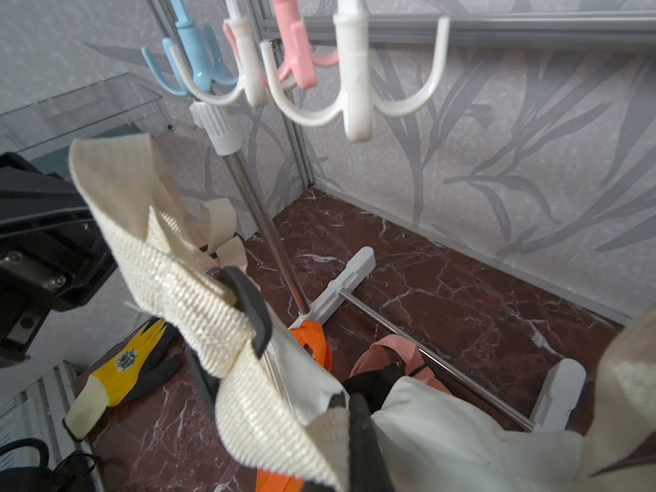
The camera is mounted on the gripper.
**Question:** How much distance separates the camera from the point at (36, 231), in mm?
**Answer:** 140

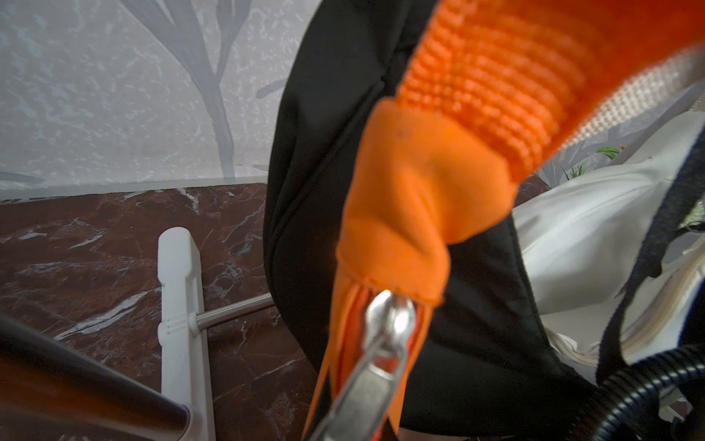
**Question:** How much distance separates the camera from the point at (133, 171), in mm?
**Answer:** 389

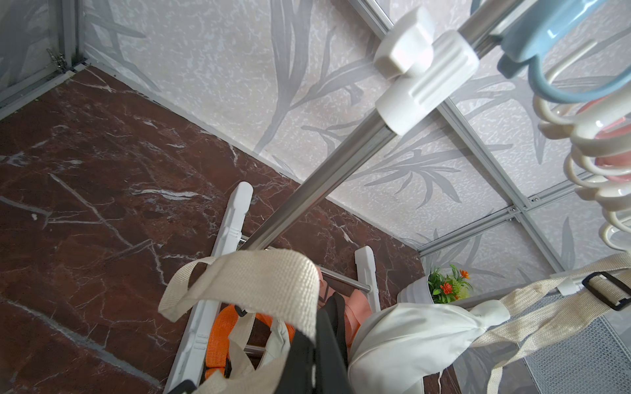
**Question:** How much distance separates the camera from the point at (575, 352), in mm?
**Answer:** 554

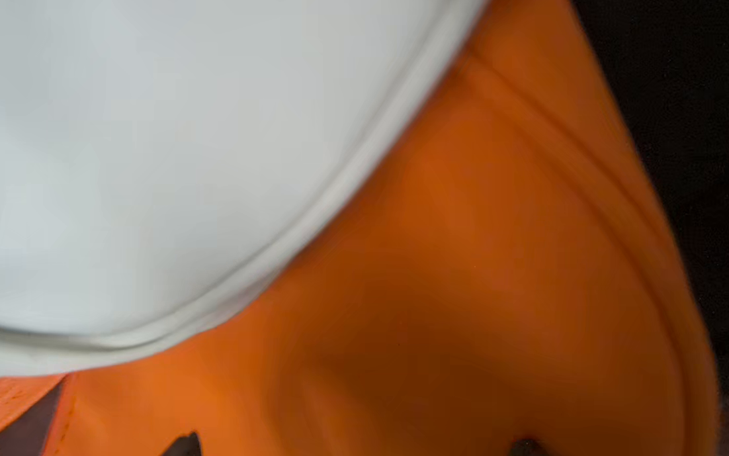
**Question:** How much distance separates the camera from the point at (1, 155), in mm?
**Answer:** 85

